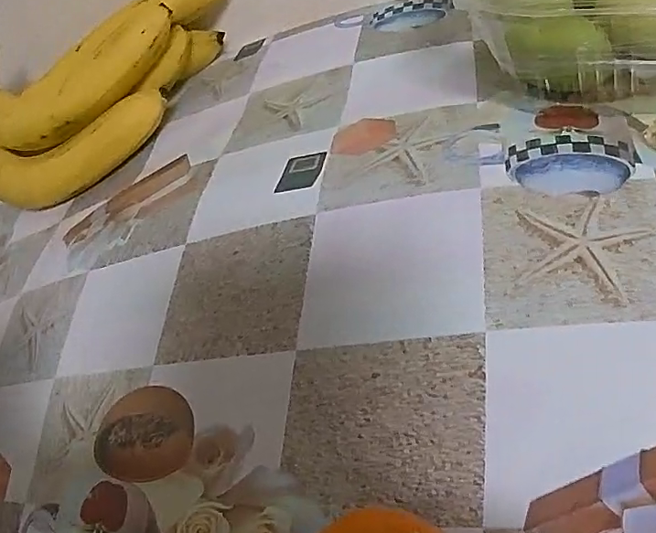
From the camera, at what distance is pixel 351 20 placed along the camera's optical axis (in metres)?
0.344

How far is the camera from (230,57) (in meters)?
0.382

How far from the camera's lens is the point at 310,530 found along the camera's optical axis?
0.153m

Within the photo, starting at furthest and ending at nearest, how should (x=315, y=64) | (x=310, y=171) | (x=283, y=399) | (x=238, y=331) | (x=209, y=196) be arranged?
(x=315, y=64) → (x=209, y=196) → (x=310, y=171) → (x=238, y=331) → (x=283, y=399)

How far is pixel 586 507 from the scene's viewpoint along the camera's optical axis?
0.126 meters

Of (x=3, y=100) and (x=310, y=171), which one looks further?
(x=3, y=100)

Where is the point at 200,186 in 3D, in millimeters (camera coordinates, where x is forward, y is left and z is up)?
(283, 64, 43)

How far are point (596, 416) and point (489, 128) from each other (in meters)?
0.133

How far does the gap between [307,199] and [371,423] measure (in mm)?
109

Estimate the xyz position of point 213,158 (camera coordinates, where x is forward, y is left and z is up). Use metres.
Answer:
(0.295, 0.061, 0.060)

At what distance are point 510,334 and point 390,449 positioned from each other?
51mm

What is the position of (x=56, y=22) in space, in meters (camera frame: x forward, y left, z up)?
(0.375, 0.208, 0.204)

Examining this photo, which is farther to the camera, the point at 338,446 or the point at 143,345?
the point at 143,345

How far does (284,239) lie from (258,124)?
9.9 centimetres

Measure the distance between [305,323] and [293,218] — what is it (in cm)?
5.5

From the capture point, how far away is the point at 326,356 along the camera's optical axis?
0.189 meters

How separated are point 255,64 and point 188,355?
8.59 inches

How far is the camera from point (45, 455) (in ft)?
0.727

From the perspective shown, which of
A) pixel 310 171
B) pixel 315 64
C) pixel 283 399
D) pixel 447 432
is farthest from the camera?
pixel 315 64

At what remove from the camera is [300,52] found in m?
0.339

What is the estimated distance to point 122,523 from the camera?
183 millimetres

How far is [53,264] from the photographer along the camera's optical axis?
1.015 feet

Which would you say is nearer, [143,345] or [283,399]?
[283,399]
